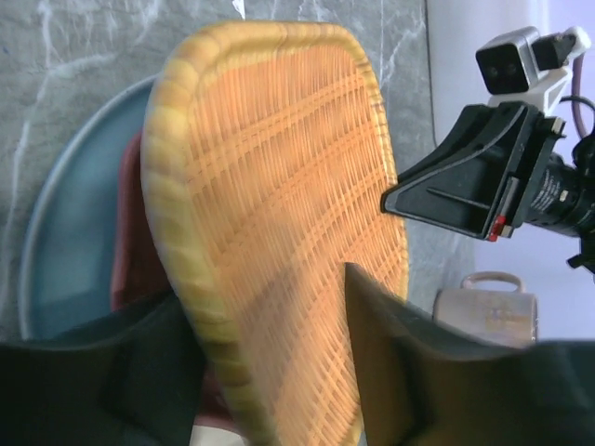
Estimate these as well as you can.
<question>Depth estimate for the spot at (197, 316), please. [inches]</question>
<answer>Somewhere near 3.9 inches.</answer>
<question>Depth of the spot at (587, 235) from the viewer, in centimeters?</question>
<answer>It's about 30.4 centimeters away.</answer>
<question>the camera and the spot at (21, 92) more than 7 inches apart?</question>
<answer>No.</answer>
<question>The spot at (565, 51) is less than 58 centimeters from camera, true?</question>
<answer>Yes.</answer>
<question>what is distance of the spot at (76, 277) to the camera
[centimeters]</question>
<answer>Its depth is about 13.9 centimeters.</answer>
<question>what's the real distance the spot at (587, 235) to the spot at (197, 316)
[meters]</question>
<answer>Somewhere around 0.342 meters.</answer>
